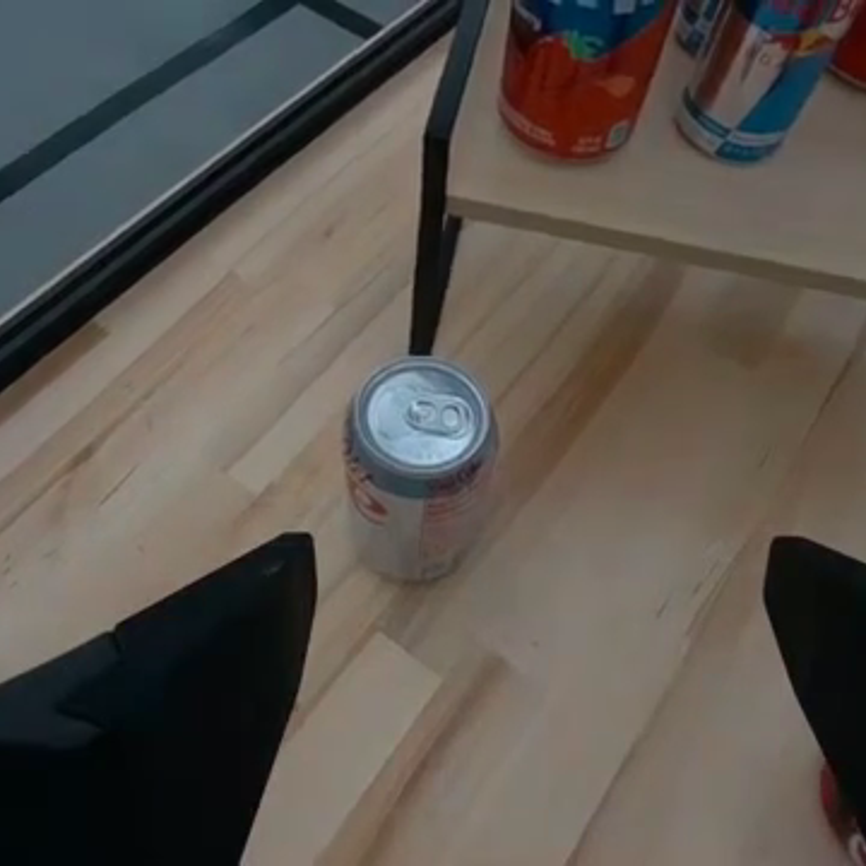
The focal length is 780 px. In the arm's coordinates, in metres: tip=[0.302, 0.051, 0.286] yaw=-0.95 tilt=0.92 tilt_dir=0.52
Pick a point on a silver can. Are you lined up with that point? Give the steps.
Silver can: pixel (422, 465)
Spot straight below the gripper: (419, 819)
Offset right in the picture ≈ -0.011 m
Offset up in the picture ≈ 0.112 m
Picture right, in the arm's axes = (cos(yaw), sin(yaw)) = (cos(-0.95), sin(-0.95)) = (0.582, -0.813)
Picture up, in the arm's axes = (-sin(yaw), cos(yaw)) = (0.813, 0.582)
Move = offset right · picture right + offset up · picture up = -0.011 · (0.582, -0.813) + 0.112 · (0.813, 0.582) = (0.085, 0.074) m
Target = tip + move = (0.302, 0.051) + (0.085, 0.074) = (0.387, 0.125) m
Length of the move = √(0.085² + 0.074²) = 0.113 m
Lined up (within 0.02 m)? 0.113 ≥ 0.02, so no
